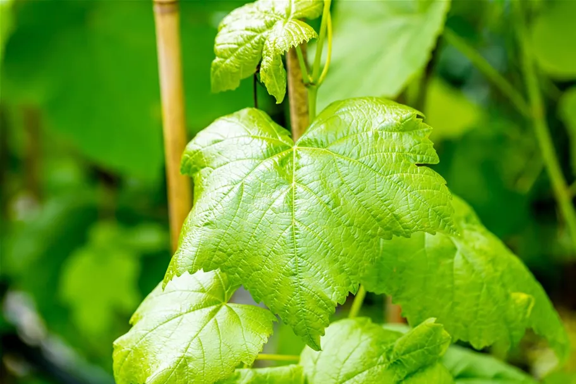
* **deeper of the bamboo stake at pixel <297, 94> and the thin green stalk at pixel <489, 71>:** The thin green stalk.
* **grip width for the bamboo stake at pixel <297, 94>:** 8 millimeters.
